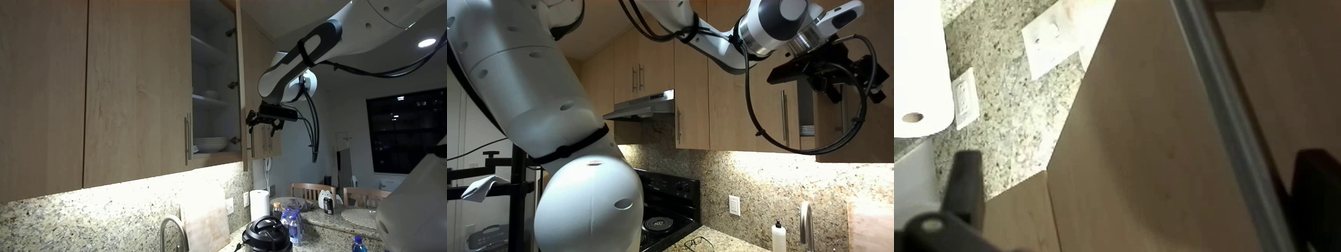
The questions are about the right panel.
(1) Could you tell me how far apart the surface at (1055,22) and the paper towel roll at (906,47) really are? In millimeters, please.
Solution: approximately 279 mm
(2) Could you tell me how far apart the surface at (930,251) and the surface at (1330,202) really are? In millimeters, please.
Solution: approximately 99 mm
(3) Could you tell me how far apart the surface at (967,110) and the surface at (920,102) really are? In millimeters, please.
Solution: approximately 170 mm
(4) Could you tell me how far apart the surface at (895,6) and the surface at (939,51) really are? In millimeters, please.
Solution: approximately 124 mm
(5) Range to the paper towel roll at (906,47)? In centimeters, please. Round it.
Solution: approximately 99 cm
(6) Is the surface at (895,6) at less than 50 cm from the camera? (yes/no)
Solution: no
